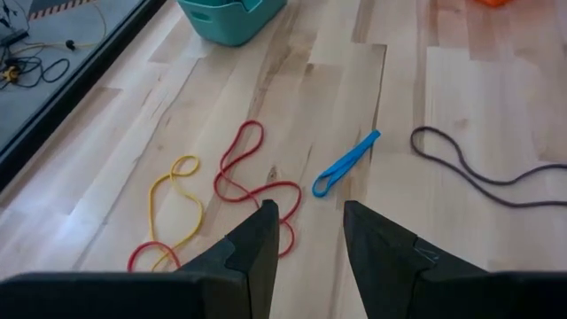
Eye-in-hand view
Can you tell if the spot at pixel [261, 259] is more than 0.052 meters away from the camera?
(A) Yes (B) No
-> A
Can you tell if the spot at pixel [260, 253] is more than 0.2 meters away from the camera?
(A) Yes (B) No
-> B
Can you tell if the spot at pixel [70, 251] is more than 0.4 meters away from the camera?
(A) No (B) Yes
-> A
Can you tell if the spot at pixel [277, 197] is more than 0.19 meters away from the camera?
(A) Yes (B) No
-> A
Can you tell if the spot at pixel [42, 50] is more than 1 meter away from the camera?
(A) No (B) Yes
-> B
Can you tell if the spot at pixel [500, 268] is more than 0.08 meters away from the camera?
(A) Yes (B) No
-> A
